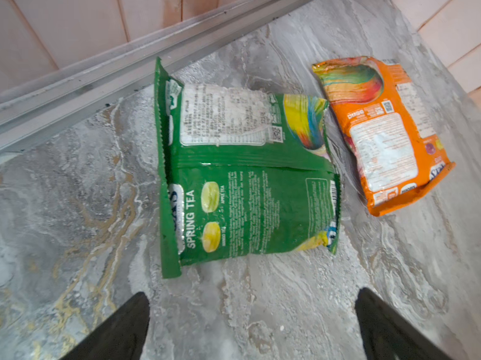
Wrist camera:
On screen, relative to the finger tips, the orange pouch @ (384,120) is higher.
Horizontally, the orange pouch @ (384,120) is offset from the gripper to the right.
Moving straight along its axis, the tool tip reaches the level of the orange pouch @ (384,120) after 5.8 in.
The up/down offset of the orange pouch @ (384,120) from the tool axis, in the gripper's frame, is 1.8 in up.
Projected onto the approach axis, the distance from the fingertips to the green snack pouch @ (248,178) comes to 2.6 in.
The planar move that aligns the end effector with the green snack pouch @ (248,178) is 0.0 in left and 1.0 in up.
